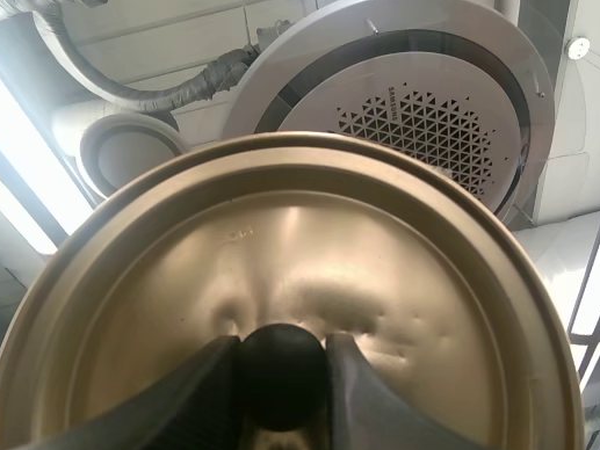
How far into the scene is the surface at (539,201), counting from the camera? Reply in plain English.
The range from the camera to the surface at (539,201) is 2.15 m.
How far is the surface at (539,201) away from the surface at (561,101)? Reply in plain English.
The surface at (561,101) lies at a distance from the surface at (539,201) of about 0.99 m.
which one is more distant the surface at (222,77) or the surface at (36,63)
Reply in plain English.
Comparing the surface at (222,77) with the surface at (36,63), the object at greater depth is the surface at (36,63).
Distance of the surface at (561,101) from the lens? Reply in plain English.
The surface at (561,101) appears at a camera distance of 1.28 m.
